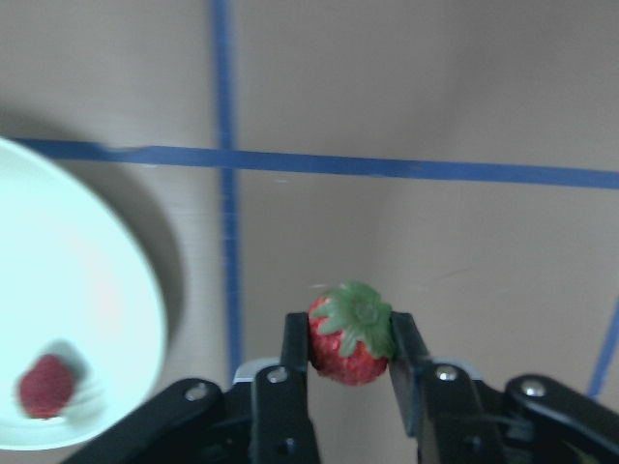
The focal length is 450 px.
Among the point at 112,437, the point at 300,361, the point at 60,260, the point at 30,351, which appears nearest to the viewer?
the point at 112,437

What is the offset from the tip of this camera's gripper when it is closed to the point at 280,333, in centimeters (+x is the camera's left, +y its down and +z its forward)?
(3.4, 2.5, 11.9)

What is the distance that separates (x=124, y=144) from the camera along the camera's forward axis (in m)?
0.232

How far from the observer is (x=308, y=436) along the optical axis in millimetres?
82

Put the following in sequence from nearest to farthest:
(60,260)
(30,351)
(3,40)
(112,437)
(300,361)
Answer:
1. (112,437)
2. (300,361)
3. (3,40)
4. (60,260)
5. (30,351)

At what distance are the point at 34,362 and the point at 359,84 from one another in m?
0.248

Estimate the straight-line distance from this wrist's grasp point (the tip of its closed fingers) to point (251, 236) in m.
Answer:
0.111

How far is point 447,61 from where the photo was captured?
0.221 m

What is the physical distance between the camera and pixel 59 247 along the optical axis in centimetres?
24.7

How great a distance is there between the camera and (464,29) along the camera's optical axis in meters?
0.216

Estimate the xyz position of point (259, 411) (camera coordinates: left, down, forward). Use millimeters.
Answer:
(12, 38, 95)

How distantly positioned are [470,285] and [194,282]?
16.2 centimetres

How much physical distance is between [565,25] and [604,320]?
17.8 centimetres

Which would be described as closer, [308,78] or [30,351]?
[308,78]

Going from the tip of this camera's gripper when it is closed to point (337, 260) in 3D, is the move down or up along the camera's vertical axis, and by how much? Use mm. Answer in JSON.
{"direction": "up", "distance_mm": 21}

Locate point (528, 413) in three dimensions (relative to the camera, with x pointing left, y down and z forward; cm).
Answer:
(-4.7, 4.0, 10.0)

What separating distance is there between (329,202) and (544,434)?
0.167m

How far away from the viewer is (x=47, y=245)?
0.246m

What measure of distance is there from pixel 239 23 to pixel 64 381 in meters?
0.223

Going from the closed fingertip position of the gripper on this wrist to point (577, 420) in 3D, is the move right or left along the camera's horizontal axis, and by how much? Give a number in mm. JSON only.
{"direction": "right", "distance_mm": 42}

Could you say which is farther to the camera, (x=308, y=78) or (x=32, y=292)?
(x=32, y=292)

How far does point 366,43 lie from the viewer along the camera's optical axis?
0.217m

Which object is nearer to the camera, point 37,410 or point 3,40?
point 3,40

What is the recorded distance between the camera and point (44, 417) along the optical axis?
0.262 meters

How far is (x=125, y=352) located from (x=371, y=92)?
20.2cm

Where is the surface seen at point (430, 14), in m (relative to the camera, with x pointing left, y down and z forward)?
(-0.054, -0.102, 0.213)

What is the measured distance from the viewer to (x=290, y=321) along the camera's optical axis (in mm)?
146
